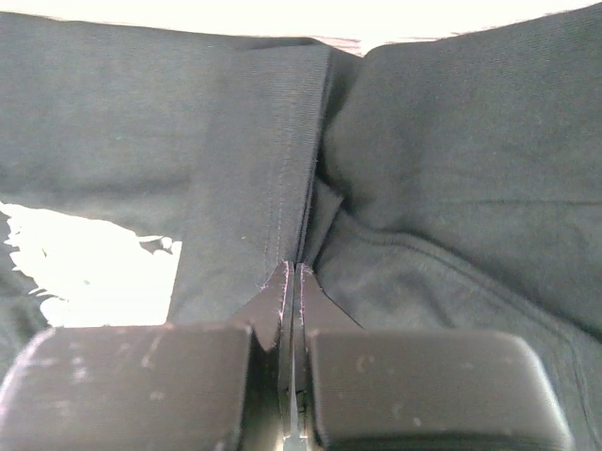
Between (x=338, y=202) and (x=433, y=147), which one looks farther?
(x=338, y=202)

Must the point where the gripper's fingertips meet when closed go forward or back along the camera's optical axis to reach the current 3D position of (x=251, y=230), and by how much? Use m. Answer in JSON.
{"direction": "forward", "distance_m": 0.024}

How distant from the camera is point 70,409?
0.030 metres

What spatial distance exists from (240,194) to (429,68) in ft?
0.310

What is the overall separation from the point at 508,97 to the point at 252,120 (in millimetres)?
100

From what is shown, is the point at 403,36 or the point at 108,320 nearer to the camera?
the point at 403,36

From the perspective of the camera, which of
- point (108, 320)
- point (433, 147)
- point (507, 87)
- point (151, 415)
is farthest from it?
point (108, 320)

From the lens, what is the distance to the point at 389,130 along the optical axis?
15.0 cm

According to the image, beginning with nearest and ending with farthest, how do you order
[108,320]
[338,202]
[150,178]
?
[338,202], [150,178], [108,320]

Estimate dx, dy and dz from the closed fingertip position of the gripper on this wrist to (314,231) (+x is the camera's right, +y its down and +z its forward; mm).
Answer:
(9, -15, 25)

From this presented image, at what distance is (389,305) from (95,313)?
0.749 feet

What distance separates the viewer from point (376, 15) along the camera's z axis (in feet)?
0.456

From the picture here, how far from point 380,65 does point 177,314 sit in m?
0.162

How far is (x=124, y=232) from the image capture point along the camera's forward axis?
0.231 meters

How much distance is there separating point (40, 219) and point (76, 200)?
5.3 centimetres

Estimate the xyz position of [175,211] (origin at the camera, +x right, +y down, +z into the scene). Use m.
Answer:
(-0.071, -0.007, 0.206)

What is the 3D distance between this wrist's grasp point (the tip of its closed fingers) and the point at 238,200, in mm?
46

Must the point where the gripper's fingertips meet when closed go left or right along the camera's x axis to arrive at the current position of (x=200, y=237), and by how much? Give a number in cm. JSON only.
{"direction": "left", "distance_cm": 4.9}

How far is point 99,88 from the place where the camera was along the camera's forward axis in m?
0.194

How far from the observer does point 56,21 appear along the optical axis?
0.189 metres

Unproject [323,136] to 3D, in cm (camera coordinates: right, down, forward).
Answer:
(0.9, -3.8, 16.0)

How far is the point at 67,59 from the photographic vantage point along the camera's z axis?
0.641 ft

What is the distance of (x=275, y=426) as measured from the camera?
0.071m

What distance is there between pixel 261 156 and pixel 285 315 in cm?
9.1

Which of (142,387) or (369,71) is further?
(369,71)

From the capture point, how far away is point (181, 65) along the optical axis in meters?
0.173

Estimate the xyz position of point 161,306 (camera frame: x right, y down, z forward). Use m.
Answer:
(-0.096, 0.055, 0.249)
